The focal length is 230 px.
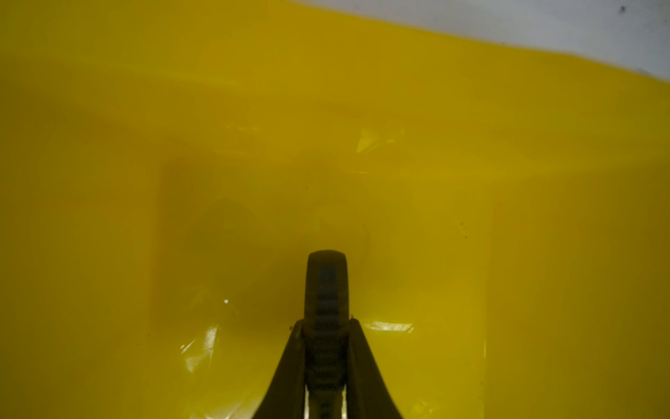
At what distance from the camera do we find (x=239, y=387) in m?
0.106

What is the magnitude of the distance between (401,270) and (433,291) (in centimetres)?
2.0

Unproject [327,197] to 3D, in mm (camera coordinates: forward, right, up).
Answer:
(109, 0, 2)

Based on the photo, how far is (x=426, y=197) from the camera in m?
0.115

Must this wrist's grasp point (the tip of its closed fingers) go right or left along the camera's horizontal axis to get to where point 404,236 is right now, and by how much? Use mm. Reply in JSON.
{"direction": "right", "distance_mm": 39}

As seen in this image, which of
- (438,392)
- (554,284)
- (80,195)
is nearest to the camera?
(80,195)

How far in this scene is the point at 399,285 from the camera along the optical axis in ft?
0.383

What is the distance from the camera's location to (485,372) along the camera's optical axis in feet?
0.398

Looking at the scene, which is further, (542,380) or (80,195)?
(542,380)

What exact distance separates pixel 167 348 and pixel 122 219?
5.6 centimetres

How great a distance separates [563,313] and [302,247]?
0.104 metres

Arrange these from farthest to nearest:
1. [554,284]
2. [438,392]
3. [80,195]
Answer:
1. [438,392]
2. [554,284]
3. [80,195]

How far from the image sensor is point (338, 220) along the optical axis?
11.1 centimetres

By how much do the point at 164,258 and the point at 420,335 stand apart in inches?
4.85

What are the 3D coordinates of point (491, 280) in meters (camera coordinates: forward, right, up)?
(0.119, 0.083, -0.037)

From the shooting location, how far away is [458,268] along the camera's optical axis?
0.120 meters

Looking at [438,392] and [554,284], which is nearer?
[554,284]

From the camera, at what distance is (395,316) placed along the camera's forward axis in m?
0.117

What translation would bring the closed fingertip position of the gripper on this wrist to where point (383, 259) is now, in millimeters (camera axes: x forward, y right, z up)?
(21, 28, 25)

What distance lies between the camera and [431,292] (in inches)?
4.67

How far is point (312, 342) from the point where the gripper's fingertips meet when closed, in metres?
0.025

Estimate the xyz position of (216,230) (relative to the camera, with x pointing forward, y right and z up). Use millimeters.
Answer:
(101, -48, -11)

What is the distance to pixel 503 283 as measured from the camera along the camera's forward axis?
0.113m

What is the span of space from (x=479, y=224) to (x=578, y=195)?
41 millimetres

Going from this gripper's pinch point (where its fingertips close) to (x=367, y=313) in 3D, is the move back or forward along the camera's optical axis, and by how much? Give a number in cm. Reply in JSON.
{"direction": "forward", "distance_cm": 2.1}
